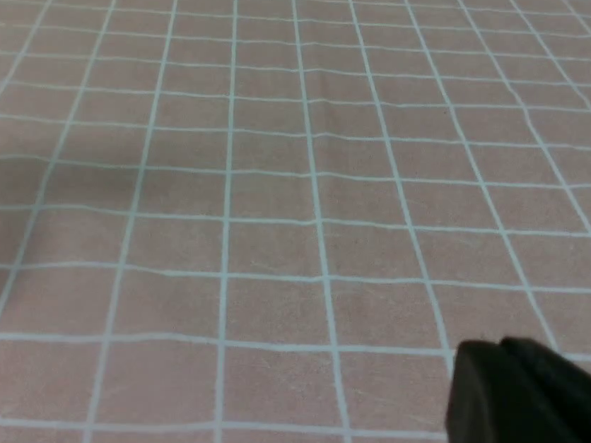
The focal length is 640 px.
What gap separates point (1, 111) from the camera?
0.372 meters

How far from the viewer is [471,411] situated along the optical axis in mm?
111

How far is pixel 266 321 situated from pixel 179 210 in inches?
3.25

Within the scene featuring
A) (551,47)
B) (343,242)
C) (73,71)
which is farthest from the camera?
(551,47)

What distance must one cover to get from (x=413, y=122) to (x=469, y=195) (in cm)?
7.2

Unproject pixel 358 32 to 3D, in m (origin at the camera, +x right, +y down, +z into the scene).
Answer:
(0.048, -0.146, 0.501)

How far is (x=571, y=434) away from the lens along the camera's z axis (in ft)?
0.300

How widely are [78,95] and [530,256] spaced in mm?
279

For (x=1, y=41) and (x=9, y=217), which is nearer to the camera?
(x=9, y=217)

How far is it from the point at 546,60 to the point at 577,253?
0.703ft

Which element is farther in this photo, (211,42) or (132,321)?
(211,42)

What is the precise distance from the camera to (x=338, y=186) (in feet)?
1.171

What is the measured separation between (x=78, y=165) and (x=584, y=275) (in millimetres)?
266

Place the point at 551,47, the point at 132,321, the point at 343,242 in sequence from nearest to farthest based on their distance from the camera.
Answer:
the point at 132,321 < the point at 343,242 < the point at 551,47

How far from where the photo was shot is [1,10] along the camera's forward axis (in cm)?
46.7

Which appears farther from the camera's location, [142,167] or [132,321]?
[142,167]

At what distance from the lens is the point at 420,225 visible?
34.0cm

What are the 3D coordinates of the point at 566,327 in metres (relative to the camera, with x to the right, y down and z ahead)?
(0.122, 0.048, 0.300)

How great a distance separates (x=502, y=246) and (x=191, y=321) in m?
0.166

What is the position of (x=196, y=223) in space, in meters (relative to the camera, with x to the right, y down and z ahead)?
(-0.049, 0.001, 0.318)

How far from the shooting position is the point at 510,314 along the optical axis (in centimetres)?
30.2

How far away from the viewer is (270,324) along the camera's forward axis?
275 millimetres

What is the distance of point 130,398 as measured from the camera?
0.238 meters
